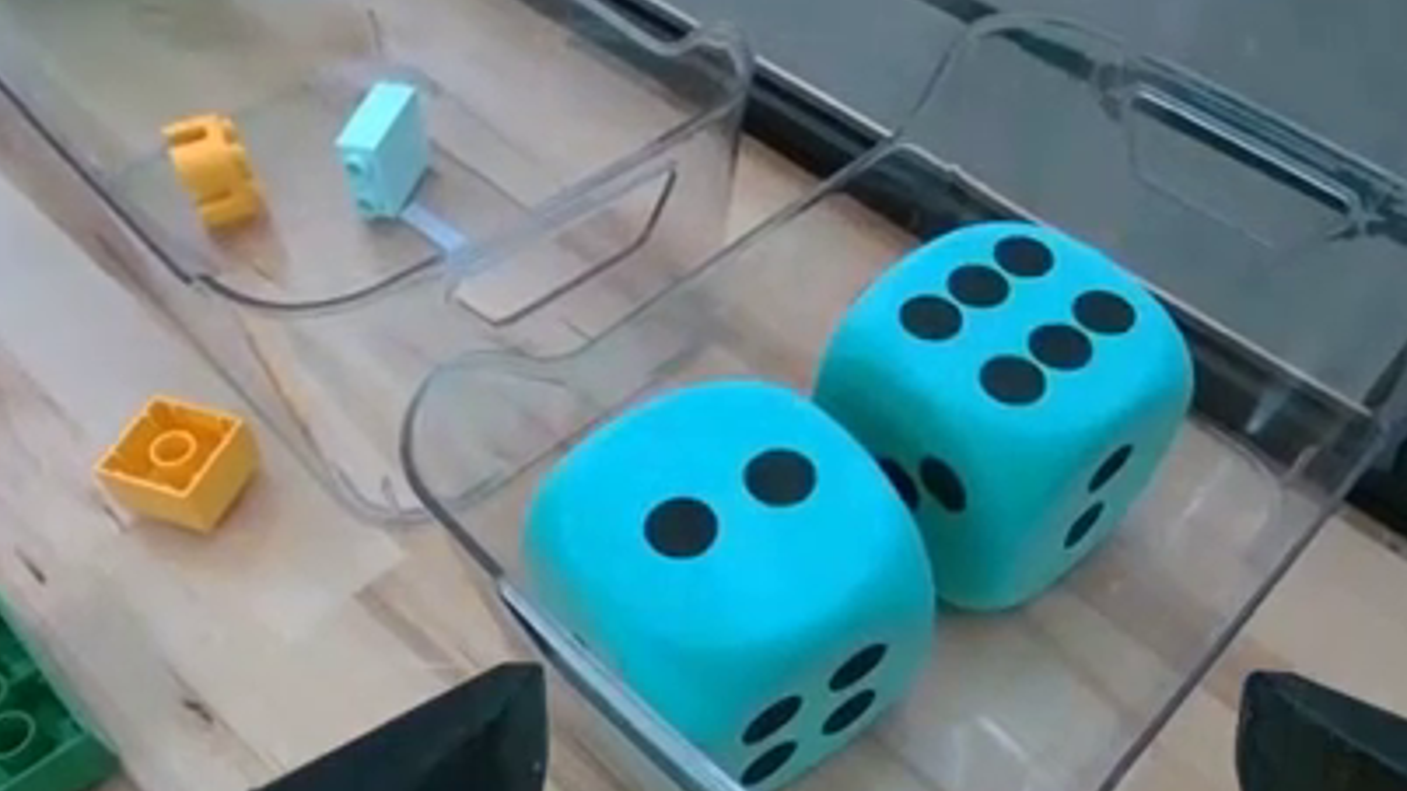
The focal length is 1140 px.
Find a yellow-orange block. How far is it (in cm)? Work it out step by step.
Location: (180, 463)
Edge pixels: (133, 424), (234, 500)
Size in pixels = sqrt((234 - 133)^2 + (500 - 424)^2) = 126 px
True size: about 3.9 cm
Distance = focal length * true size / size in pixels = 1140 * 3.9 / 126 = 35.3 cm
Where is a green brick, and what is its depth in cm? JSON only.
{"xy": [15, 747], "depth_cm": 29.9}
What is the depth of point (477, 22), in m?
0.52
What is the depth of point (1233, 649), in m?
0.35
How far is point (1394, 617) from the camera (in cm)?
36.2
